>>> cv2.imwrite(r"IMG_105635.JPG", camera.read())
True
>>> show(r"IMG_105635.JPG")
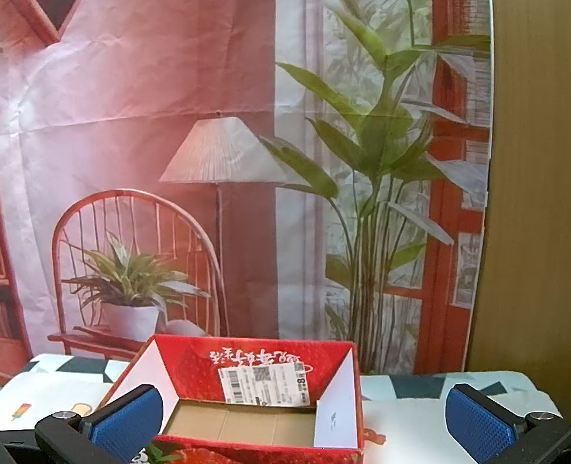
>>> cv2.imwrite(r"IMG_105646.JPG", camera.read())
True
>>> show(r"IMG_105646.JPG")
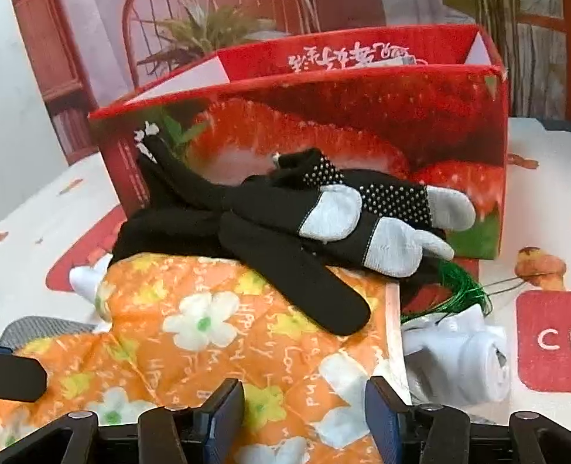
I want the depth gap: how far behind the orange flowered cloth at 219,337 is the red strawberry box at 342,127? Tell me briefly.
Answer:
Roughly 76 mm farther from the camera.
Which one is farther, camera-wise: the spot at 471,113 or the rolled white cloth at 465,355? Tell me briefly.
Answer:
The spot at 471,113 is deeper.
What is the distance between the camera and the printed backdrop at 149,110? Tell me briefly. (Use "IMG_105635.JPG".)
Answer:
Somewhere near 811 mm.
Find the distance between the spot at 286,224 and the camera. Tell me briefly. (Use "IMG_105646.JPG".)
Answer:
Somewhere near 218 mm.
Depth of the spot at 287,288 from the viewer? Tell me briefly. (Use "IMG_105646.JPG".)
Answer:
Roughly 201 mm.
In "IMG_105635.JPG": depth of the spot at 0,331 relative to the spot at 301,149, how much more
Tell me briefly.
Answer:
The spot at 0,331 sits 203 mm further back.
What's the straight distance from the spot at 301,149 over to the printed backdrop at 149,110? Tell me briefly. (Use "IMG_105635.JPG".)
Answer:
approx 308 mm
